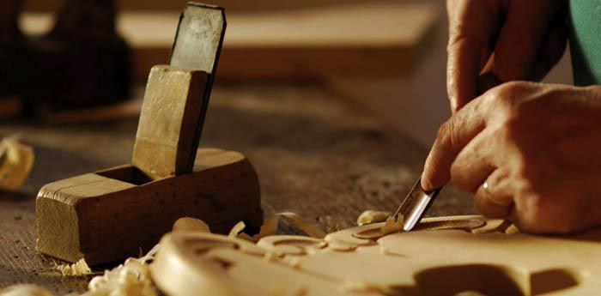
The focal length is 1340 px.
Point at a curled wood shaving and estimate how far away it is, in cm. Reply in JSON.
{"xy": [75, 268], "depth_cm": 97.0}
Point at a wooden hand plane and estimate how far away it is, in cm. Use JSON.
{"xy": [157, 165], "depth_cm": 102.4}
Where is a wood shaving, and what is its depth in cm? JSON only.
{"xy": [264, 231], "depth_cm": 102.6}
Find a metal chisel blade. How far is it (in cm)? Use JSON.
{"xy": [415, 205], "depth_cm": 100.4}
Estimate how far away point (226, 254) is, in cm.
84.9
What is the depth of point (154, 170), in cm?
102.5
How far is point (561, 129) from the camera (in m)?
0.92
